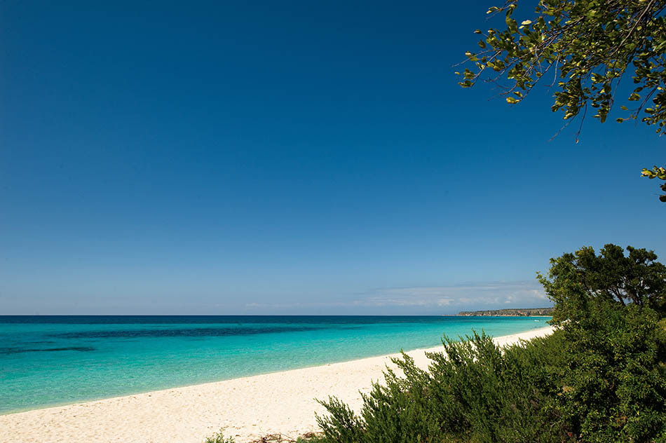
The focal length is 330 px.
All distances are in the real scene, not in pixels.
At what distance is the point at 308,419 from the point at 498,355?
7815 millimetres

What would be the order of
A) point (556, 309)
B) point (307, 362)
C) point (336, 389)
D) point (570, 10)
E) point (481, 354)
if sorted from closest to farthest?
point (570, 10) → point (481, 354) → point (556, 309) → point (336, 389) → point (307, 362)

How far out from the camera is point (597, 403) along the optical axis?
13.9 ft

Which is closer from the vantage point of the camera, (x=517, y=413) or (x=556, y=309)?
(x=517, y=413)

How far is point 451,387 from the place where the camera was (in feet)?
18.0

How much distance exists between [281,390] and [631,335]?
49.4 feet

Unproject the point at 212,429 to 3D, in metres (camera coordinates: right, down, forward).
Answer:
(-3.88, 6.71, 10.74)

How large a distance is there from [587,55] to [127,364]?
3259 cm

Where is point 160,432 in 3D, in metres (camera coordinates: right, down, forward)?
(-5.53, 6.77, 10.70)

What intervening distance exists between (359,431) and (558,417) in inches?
108

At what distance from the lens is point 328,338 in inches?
2072

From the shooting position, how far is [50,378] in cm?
2072

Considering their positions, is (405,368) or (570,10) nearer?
(570,10)

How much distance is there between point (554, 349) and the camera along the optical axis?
8766 mm

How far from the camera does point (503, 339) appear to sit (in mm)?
37812

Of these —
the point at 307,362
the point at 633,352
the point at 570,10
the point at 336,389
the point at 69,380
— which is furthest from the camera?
the point at 307,362

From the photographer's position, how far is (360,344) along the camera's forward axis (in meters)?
41.6

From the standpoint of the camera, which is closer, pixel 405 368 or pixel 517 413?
pixel 517 413

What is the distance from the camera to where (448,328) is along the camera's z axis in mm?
77750

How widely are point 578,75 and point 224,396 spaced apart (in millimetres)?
16786

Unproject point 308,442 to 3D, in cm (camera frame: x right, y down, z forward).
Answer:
(-35, 316, 475)

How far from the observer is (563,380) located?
14.7ft

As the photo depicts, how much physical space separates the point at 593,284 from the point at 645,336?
62.4 feet
